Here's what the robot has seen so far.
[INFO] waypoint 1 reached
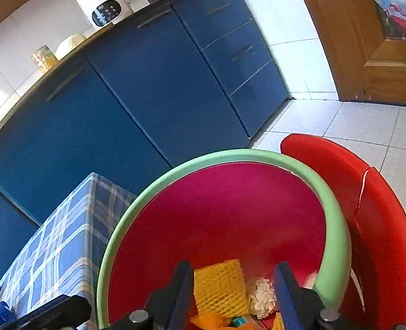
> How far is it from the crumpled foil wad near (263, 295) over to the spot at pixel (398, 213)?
about 244 mm
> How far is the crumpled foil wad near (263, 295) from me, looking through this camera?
about 330 mm
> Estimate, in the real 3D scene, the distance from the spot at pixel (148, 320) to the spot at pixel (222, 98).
about 1034 mm
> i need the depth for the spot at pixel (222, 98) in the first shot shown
about 1044 mm
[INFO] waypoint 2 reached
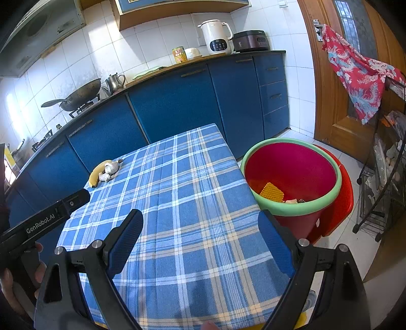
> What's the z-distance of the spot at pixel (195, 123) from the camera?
about 878 mm
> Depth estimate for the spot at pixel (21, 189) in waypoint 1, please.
about 621 mm
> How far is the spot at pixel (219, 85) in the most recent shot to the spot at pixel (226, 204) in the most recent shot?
about 795 mm
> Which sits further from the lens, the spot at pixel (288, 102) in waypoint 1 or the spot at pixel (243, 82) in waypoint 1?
the spot at pixel (288, 102) in waypoint 1
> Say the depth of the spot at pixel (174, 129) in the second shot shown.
about 833 mm
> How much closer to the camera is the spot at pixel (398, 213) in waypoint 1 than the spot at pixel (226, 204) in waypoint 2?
106 mm
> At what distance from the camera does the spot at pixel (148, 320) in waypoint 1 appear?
about 70 mm
